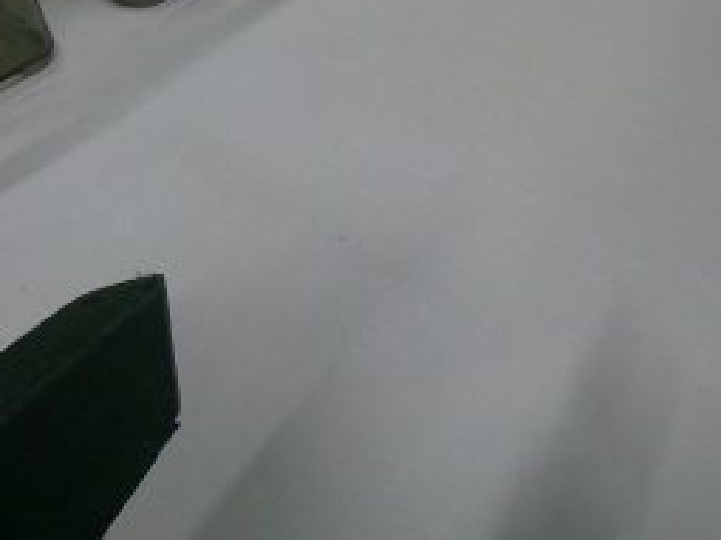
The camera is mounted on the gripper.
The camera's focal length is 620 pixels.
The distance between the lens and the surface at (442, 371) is 13.3 cm.
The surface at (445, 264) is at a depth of 14.9 cm.
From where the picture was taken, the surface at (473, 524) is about 11.5 cm away.
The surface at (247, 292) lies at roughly 14.2 cm from the camera.
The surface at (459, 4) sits 21.7 cm from the camera.
